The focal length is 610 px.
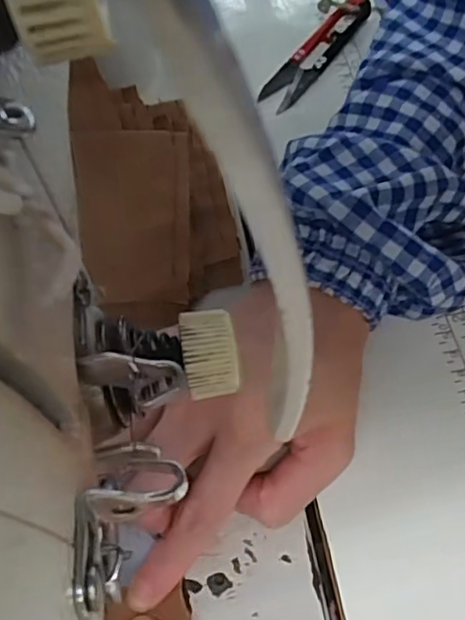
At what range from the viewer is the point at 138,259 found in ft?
0.938

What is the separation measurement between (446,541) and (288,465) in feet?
0.230

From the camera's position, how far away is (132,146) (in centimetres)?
31.7

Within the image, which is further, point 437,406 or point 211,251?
point 211,251

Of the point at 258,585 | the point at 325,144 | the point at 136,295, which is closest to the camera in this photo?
the point at 258,585

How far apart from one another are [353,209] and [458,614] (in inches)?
6.09

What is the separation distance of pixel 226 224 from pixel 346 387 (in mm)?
120

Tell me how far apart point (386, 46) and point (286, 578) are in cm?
23.7

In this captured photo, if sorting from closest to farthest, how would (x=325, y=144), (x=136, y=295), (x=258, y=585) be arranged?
(x=258, y=585) → (x=325, y=144) → (x=136, y=295)

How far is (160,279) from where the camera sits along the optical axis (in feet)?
0.938

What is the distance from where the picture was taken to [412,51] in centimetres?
27.3

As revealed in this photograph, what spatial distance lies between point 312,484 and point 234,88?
0.276 metres

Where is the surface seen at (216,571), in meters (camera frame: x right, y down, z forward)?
(-0.005, 0.099, 0.227)

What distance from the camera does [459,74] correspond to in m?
0.262

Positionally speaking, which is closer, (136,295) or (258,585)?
(258,585)

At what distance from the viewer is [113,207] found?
29.6 centimetres

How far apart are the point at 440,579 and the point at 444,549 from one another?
11 mm

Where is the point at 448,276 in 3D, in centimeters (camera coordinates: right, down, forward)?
(8.5, -1.3, 23.0)

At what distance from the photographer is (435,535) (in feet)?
0.743

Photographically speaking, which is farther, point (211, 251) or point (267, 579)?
point (211, 251)

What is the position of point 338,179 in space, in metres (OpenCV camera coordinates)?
(0.042, -0.051, 0.238)

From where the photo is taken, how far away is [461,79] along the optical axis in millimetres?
262

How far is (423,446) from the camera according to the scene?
243 millimetres
